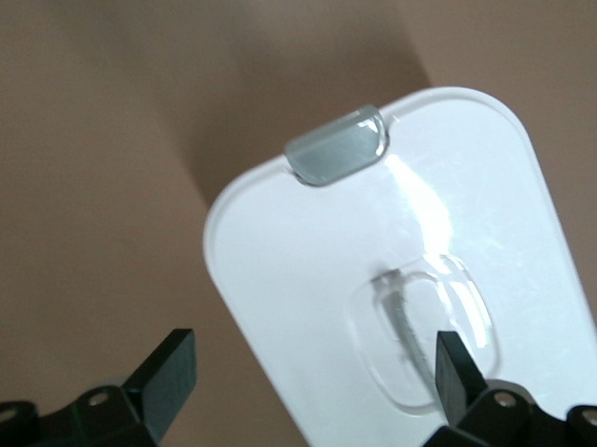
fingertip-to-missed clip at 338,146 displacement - 0.8 cm right / 8.6 cm up / 9.9 cm forward.
